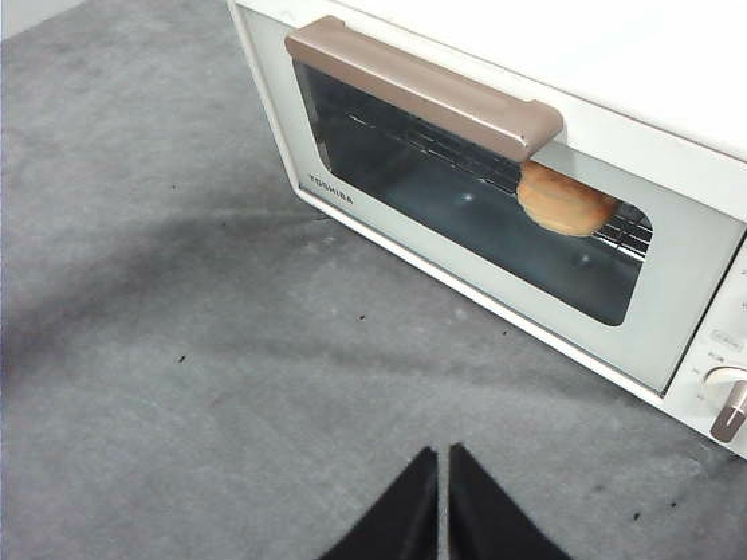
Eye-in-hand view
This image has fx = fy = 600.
**If you subtract the horizontal image position of the knob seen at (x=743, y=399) from that of the handle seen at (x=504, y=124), measured from the left edge, is the result positive?**
no

**Which edge of the image, right or left, should be trimmed inward to remove the handle while keeping the knob?**
left

